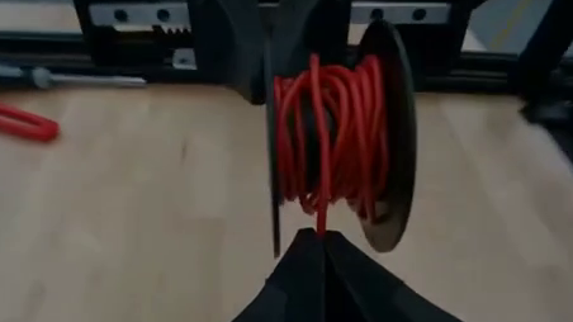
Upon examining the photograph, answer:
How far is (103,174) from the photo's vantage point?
37.0 centimetres

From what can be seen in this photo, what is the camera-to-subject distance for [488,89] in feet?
1.70

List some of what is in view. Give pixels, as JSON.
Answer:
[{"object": "red cord", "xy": [321, 217]}]

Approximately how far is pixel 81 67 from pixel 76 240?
22.1 cm

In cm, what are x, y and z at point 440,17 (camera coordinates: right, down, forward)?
(7.5, -7.0, 20.1)

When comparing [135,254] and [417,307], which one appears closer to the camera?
[417,307]

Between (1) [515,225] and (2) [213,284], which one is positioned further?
(1) [515,225]

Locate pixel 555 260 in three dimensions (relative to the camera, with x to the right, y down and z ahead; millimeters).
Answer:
(234, 86, 349)

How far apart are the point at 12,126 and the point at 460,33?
1.291ft

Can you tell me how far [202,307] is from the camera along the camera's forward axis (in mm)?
291

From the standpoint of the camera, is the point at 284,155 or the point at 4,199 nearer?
the point at 284,155

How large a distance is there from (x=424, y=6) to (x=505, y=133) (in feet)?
1.08

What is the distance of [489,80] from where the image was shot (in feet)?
1.69

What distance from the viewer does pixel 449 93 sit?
0.51 m

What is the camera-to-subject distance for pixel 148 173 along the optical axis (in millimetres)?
376

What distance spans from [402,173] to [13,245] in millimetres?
324

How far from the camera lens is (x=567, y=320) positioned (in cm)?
31.0

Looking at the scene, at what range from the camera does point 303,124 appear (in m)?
0.11
